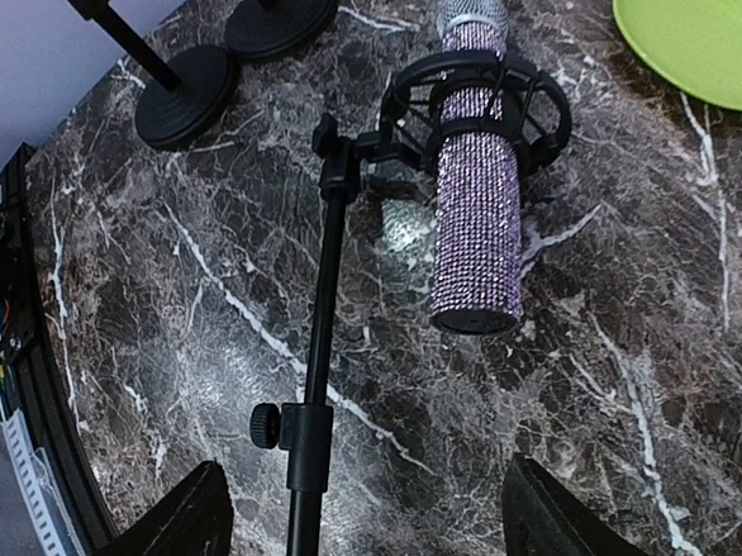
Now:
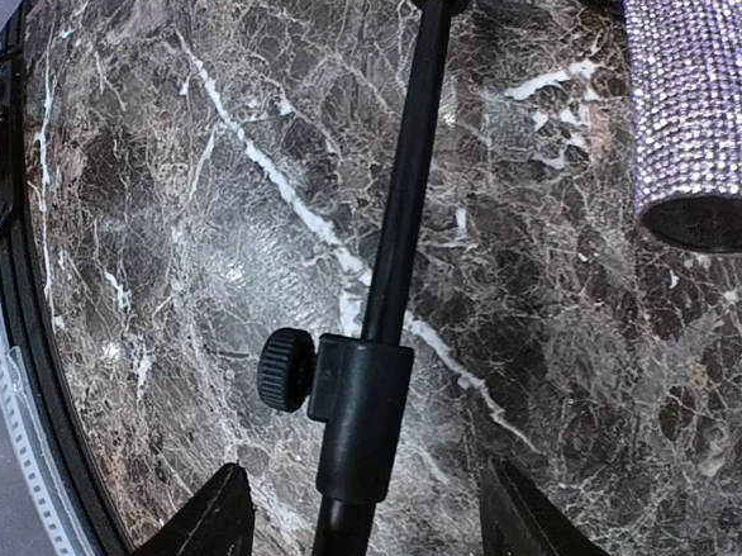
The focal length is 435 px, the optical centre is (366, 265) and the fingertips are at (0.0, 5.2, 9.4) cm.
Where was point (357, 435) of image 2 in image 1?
[306, 452]
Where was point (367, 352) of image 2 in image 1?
[307, 409]
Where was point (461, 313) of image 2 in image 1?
[372, 391]
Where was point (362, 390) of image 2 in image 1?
[306, 428]
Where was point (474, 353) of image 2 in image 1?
[383, 416]
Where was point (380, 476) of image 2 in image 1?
[322, 473]
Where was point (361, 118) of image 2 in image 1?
[299, 273]
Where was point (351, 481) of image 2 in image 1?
[305, 478]
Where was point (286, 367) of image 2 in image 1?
[265, 425]
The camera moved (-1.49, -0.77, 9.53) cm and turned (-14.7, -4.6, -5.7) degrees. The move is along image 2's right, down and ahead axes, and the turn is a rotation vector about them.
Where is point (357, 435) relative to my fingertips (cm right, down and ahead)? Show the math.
Same point in image 1: (306, 452)
Lens distortion: too large to triangulate
Depth by eye ≈ 9.5 cm
Right of the camera ≈ -0.2 cm
Down from the camera ≈ 3.9 cm
From the fingertips = (right, down, depth) - fingertips = (-0.2, 3.9, 9.5) - (0.0, 5.2, 9.4) = (-0.2, -1.3, 0.1) cm
Would closing now pinch that exact spot? maybe
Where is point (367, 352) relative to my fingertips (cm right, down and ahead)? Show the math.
Same point in image 1: (307, 409)
Lens distortion: too large to triangulate
Depth by eye ≈ 9.8 cm
Right of the camera = (x - centre x) * depth / focal length = (367 - 366) * 9.8 / 435 = 0.0 cm
Down from the camera = (y - centre y) * depth / focal length = (352 - 265) * 9.8 / 435 = 2.0 cm
From the fingertips = (right, down, depth) - fingertips = (0.0, 2.0, 9.8) - (0.0, 5.2, 9.4) = (0.0, -3.2, 0.4) cm
Would closing now pinch that exact spot? no
